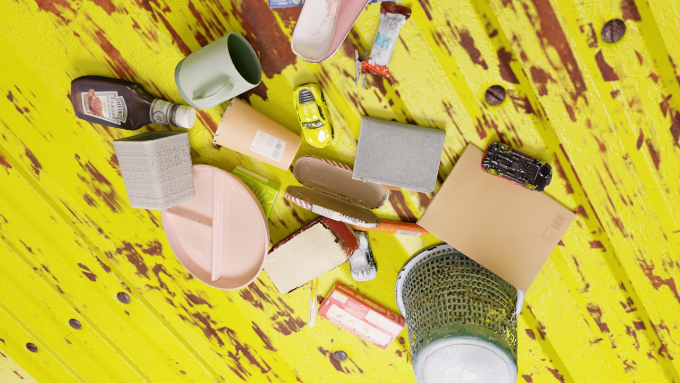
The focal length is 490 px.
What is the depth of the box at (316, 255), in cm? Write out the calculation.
Endpoints: (268, 278), (351, 228)
Actual span ≈ 16.4 cm
Span in pixels = √((351 − 268)² + (278 − 228)²) = 97 px
Distance = focal length × actual span ÷ span in pixels = 490 × 16.4 ÷ 97 = 82.8 cm
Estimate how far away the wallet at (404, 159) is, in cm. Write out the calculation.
Endpoints: (356, 147), (440, 163)
Actual span ≈ 13.1 cm
Span in pixels = √((440 − 356)² + (163 − 147)²) = 86 px
Distance = focal length × actual span ÷ span in pixels = 490 × 13.1 ÷ 86 = 74.6 cm
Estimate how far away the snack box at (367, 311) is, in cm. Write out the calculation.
Endpoints: (326, 297), (397, 336)
Actual span ≈ 15.4 cm
Span in pixels = √((397 − 326)² + (336 − 297)²) = 81 px
Distance = focal length × actual span ÷ span in pixels = 490 × 15.4 ÷ 81 = 93.2 cm
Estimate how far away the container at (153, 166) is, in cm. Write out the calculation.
Endpoints: (118, 163), (192, 163)
Actual span ≈ 12.0 cm
Span in pixels = 192 − 118 = 74 px
Distance = focal length × actual span ÷ span in pixels = 490 × 12.0 ÷ 74 = 79.5 cm
